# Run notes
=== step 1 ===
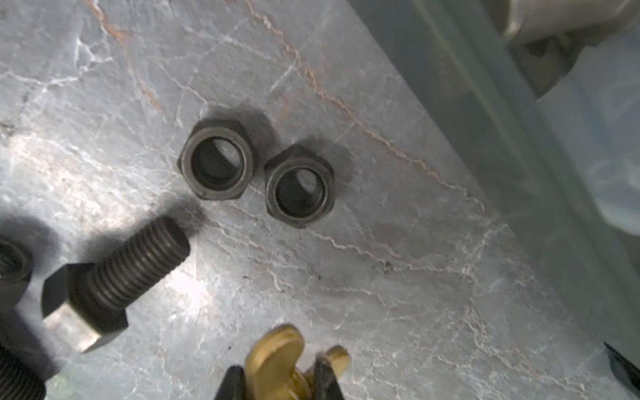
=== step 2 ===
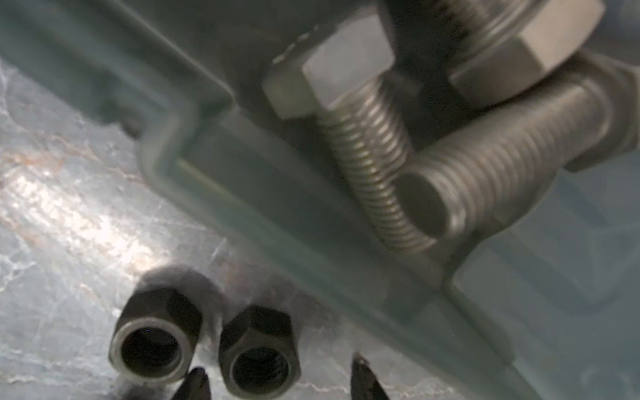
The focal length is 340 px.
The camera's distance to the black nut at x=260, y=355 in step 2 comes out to 9.8 centimeters.
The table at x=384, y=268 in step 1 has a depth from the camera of 13.0 centimeters.
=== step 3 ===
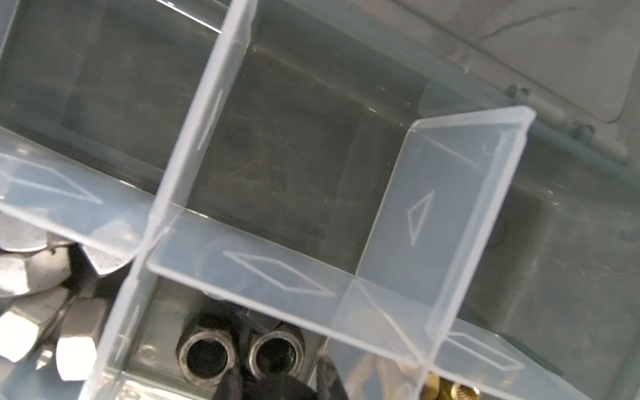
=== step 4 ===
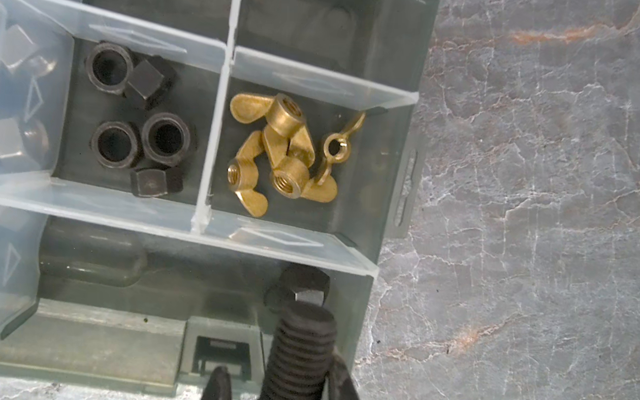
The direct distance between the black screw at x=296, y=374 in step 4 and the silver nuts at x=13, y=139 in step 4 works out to 12.7 centimeters.
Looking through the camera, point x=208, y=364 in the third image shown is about 12.6 centimeters away.
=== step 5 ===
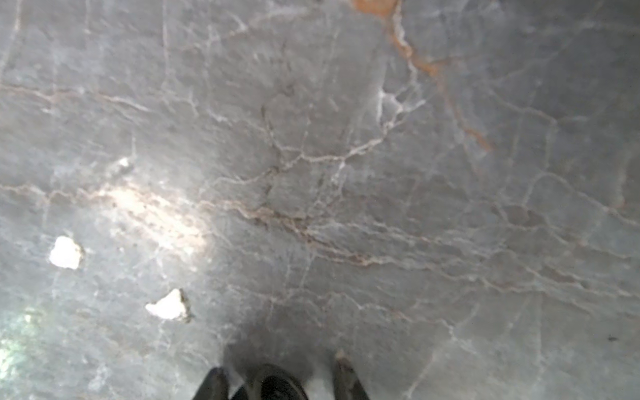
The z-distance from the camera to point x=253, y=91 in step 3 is 12.3 centimeters.
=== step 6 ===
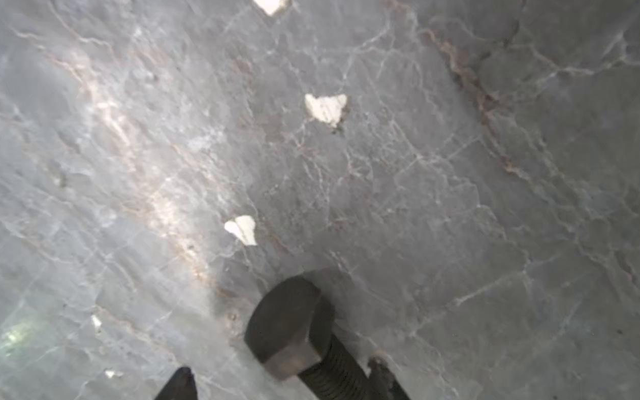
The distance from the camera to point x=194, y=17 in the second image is 7.1 centimeters.
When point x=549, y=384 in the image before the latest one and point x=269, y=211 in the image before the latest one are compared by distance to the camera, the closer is point x=269, y=211 in the image before the latest one.
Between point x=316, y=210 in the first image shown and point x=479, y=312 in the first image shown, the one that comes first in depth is point x=316, y=210 in the first image shown.
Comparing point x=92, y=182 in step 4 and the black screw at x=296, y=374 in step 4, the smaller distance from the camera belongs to the black screw at x=296, y=374 in step 4.
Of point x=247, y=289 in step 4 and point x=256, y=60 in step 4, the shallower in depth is point x=256, y=60 in step 4.
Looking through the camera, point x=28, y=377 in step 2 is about 8.9 centimeters away.
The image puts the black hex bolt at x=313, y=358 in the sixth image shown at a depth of 9.0 centimeters.
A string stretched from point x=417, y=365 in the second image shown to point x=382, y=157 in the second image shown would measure 7.4 centimeters.
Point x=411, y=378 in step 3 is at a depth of 9.3 centimeters.
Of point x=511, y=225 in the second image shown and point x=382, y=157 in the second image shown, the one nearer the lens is point x=382, y=157 in the second image shown.
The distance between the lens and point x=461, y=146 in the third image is 10.5 centimeters.
